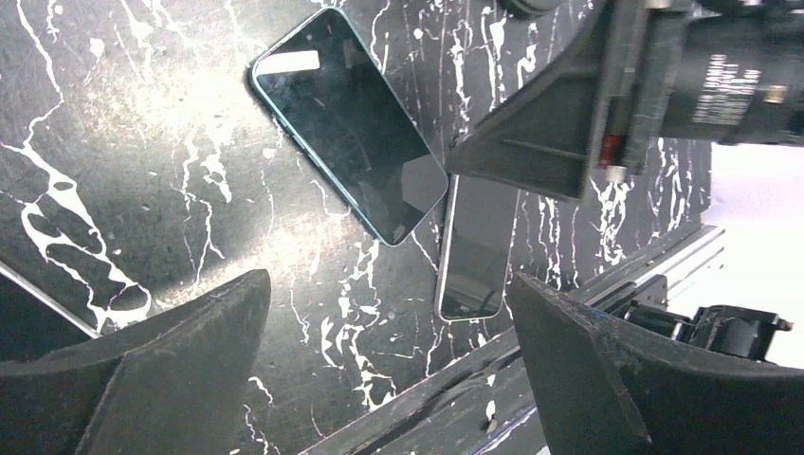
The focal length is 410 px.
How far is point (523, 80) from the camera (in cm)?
35.0
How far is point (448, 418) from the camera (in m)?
0.356
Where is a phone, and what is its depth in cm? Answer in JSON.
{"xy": [319, 82], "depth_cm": 24.5}
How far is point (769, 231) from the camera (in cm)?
58.7
